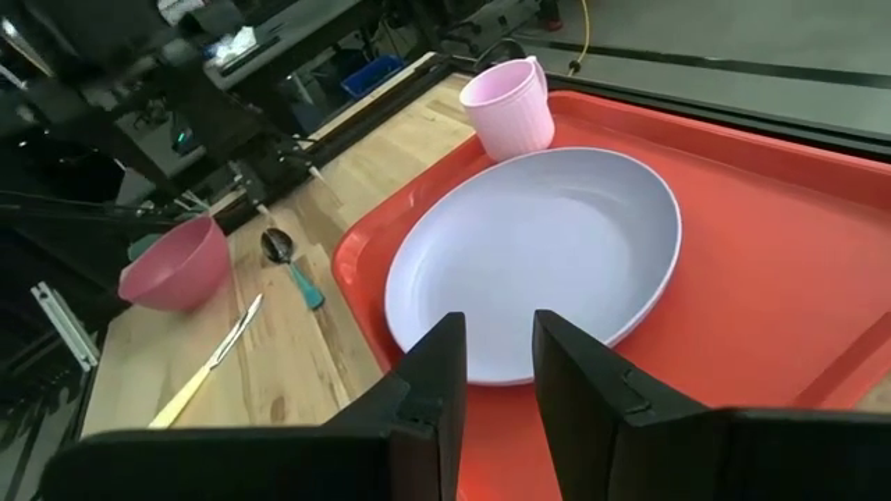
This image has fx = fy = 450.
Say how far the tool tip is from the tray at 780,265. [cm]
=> Close to 28.4 centimeters.
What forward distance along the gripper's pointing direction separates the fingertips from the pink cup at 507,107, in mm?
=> 378 millimeters forward.
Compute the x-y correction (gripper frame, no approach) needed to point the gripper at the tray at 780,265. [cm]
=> It's 20.8 centimeters right and 5.7 centimeters down.
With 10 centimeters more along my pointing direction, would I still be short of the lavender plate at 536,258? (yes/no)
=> Yes.
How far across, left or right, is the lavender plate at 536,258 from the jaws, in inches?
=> Probably 2.3 inches right.
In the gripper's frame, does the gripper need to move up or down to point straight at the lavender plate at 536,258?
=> Shift down.
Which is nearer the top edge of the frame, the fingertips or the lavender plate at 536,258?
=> The lavender plate at 536,258 is nearer the top of the frame than the fingertips.
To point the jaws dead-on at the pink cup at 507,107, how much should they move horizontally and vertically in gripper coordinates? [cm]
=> Move 4.0 centimeters right and 3.6 centimeters up.
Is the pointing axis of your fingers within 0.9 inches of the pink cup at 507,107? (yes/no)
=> No.
